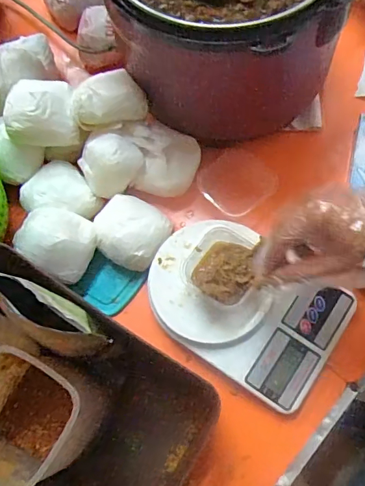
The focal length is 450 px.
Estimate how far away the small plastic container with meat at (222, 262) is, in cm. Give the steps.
Edge pixels: (240, 243), (221, 305)
Physical span ≈ 7.0 cm
Span in the image = √((240 − 221)² + (305 − 243)²) = 65 px
Depth = focal length × physical span ÷ span in the image = 450 × 7.0 ÷ 65 = 48.5 cm
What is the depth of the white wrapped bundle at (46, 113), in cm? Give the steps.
Edge pixels: (4, 124), (77, 124)
Physical span ≈ 8.3 cm
Span in the image = 77 − 4 = 73 px
Depth = focal length × physical span ÷ span in the image = 450 × 8.3 ÷ 73 = 51.2 cm
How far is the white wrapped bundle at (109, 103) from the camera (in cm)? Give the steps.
Edge pixels: (70, 112), (146, 96)
Physical span ≈ 8.9 cm
Span in the image = √((146 − 70)² + (112 − 96)²) = 78 px
Depth = focal length × physical span ÷ span in the image = 450 × 8.9 ÷ 78 = 51.3 cm
